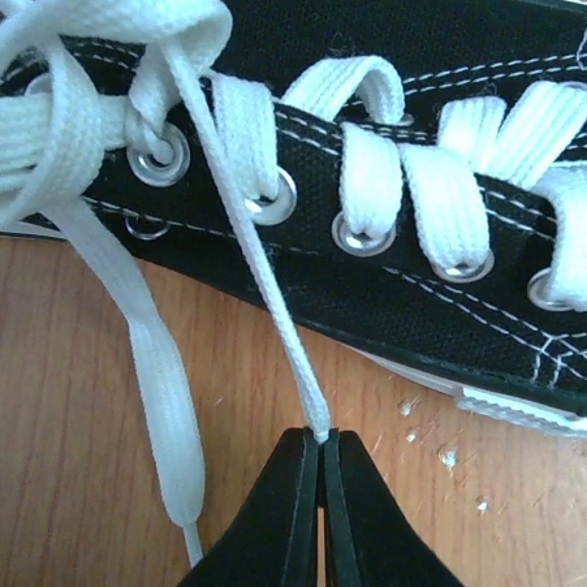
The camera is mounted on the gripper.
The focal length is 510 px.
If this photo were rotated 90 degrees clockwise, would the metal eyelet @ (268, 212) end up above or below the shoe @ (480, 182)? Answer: Above.
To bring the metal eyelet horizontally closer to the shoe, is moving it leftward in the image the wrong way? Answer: Yes.
